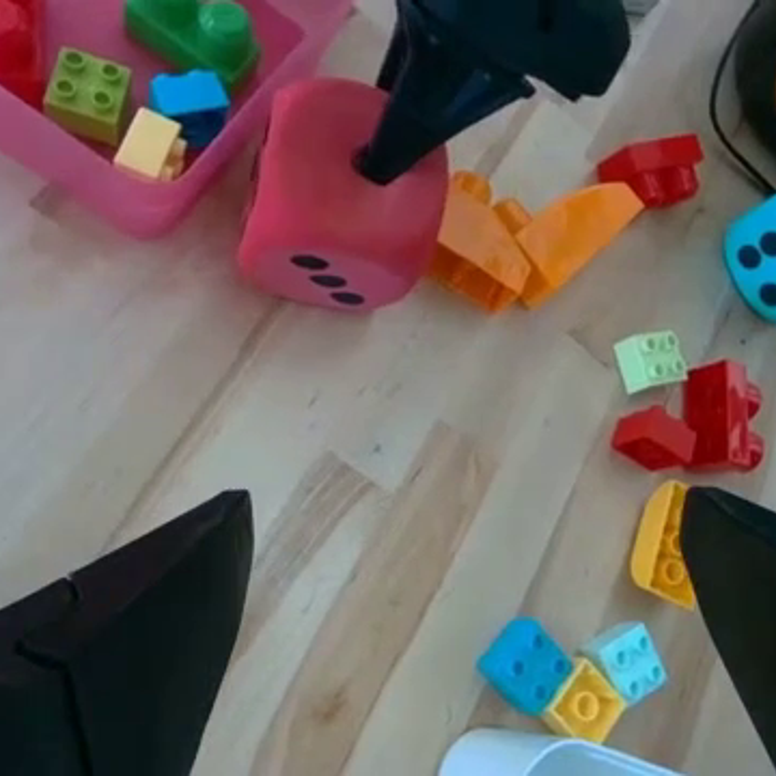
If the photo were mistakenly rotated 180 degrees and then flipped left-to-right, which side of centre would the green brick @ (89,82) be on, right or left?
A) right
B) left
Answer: B)
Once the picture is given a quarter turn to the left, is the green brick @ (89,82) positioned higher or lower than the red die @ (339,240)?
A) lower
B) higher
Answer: A)
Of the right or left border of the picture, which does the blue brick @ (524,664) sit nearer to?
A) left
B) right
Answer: B)
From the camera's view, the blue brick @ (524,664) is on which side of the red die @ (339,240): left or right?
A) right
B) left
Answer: A)
